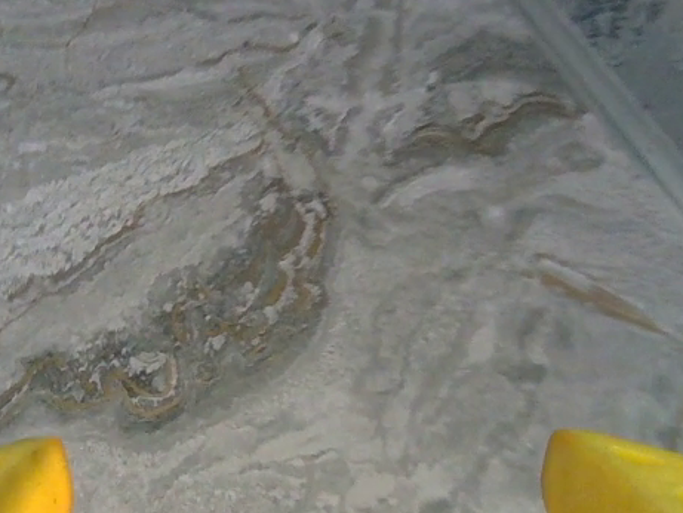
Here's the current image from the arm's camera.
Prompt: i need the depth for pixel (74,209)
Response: Approx. 20.1cm

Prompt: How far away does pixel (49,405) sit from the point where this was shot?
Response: Approx. 17.2cm

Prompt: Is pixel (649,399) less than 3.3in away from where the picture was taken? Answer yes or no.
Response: No

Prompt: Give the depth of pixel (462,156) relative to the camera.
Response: Approx. 23.9cm

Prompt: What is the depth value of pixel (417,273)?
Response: Approx. 21.2cm

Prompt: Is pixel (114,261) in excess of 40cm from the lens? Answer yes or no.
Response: No

